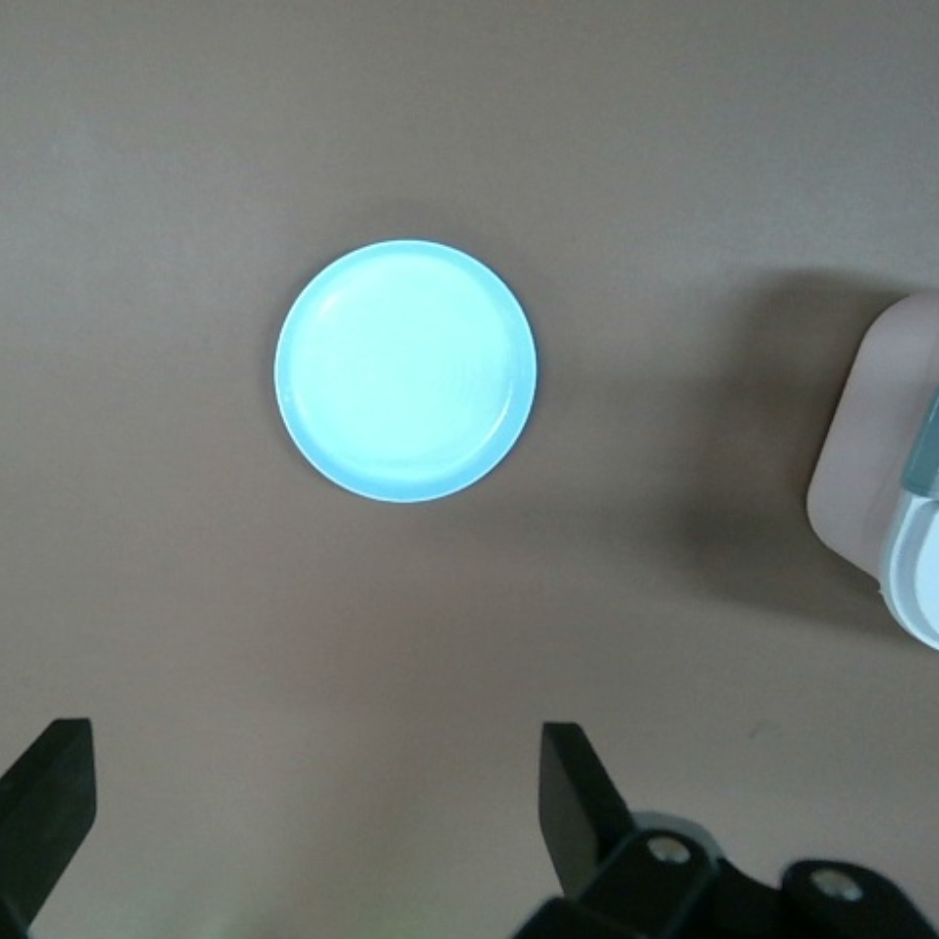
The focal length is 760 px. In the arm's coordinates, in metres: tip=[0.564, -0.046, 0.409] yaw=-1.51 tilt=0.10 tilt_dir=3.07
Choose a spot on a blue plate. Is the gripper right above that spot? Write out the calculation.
Blue plate: at (407, 351)
Spot straight below the gripper: (357, 458)
Gap right in the picture ≈ 0.038 m
Gap up in the picture ≈ 0.078 m
Picture right, in the arm's axes = (cos(yaw), sin(yaw)) = (cos(-1.51), sin(-1.51)) = (0.061, -0.998)
Picture up, in the arm's axes = (-sin(yaw), cos(yaw)) = (0.998, 0.061)
Move = gap right * picture right + gap up * picture up = 0.038 * (0.061, -0.998) + 0.078 * (0.998, 0.061) = (0.080, -0.033) m
Goal = tip + move = (0.564, -0.046) + (0.080, -0.033) = (0.644, -0.079) m
Length of the move = sqrt(0.080^2 + (-0.033)^2) = 0.087 m
Lined up (within 0.02 m)? 0.087 >= 0.02, so no
